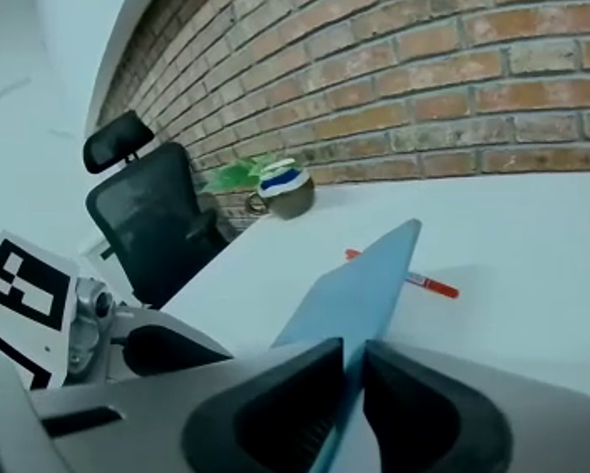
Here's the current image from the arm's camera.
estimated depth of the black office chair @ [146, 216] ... 104.7 cm
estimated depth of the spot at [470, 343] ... 15.2 cm
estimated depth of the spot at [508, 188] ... 25.9 cm
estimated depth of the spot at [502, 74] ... 26.9 cm
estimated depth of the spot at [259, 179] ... 44.0 cm
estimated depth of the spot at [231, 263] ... 42.4 cm
